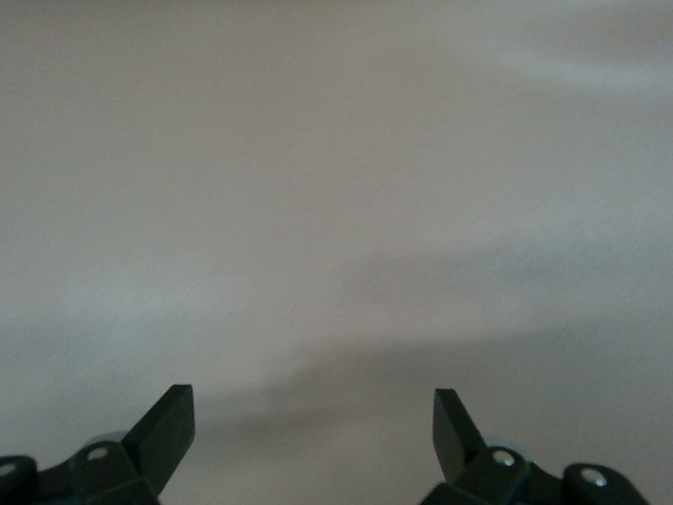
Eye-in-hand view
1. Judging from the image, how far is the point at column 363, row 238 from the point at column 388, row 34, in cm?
14.0 centimetres.
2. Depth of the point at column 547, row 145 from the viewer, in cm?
26.9 centimetres.
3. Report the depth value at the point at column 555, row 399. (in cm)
25.5 centimetres.
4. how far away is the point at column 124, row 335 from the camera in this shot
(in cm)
25.4 centimetres.
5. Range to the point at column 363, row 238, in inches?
10.3 inches.
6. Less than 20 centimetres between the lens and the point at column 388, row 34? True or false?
False.
